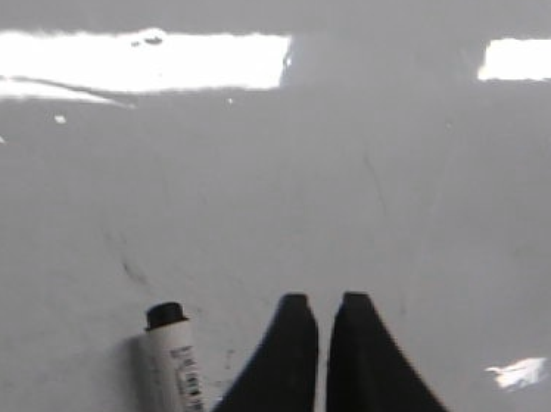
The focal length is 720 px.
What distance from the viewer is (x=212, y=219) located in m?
0.312

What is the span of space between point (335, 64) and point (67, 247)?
0.158 metres

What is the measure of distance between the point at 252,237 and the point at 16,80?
11.4cm

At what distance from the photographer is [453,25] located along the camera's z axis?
1.331 ft

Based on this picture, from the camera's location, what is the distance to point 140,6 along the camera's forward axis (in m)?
0.318

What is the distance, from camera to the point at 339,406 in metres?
0.098

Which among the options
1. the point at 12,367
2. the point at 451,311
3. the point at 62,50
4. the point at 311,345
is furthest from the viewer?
the point at 451,311

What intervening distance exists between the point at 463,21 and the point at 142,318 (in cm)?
25.1

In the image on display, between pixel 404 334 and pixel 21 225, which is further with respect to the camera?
pixel 404 334

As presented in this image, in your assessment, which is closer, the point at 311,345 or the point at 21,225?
the point at 311,345

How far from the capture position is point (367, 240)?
0.345 m

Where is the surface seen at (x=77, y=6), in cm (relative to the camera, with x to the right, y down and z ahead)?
(-8.3, -8.4, 30.5)

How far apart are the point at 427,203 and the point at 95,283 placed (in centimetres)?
17.0

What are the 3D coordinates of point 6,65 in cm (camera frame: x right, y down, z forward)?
(-10.4, -5.5, 28.8)

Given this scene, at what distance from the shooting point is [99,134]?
0.979ft

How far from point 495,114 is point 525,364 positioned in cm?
13.6

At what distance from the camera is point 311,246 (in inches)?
13.03

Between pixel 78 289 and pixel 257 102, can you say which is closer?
pixel 78 289

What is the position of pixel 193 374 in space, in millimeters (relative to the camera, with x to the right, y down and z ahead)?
(-29, 60, 269)

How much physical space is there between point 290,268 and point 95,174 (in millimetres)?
93

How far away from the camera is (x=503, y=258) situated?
382 mm

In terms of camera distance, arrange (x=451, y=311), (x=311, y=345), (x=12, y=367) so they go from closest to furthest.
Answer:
(x=311, y=345)
(x=12, y=367)
(x=451, y=311)

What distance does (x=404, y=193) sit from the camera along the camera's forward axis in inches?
14.24
